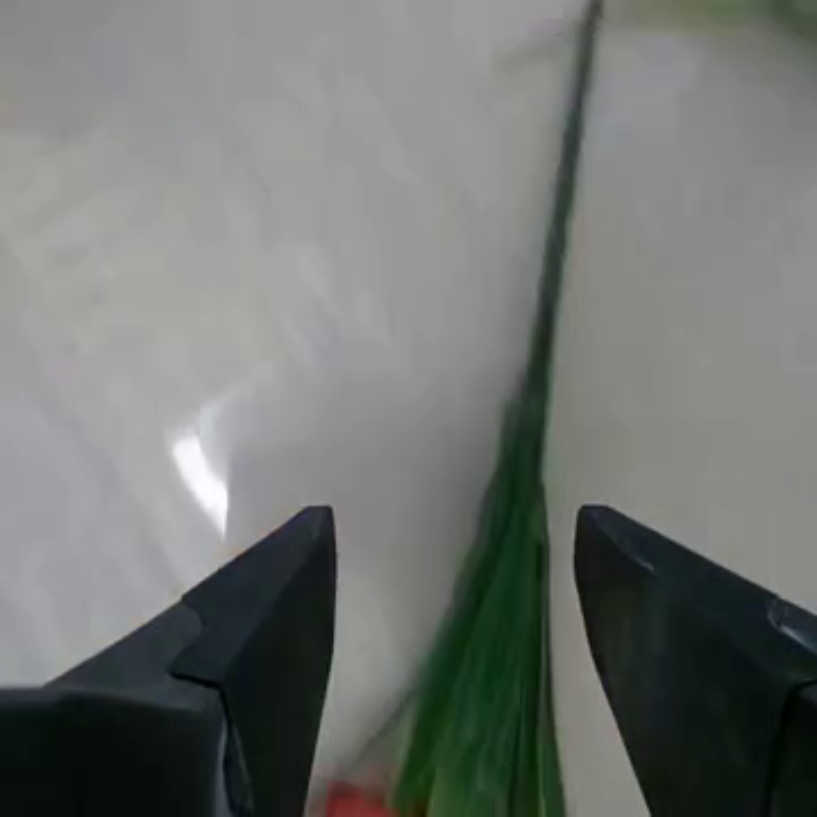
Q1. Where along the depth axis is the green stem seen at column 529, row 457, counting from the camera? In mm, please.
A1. Around 206 mm

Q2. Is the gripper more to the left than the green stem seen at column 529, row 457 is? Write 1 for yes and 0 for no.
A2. 1

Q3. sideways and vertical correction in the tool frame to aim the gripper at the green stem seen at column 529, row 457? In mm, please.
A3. 29 mm right, then 26 mm down

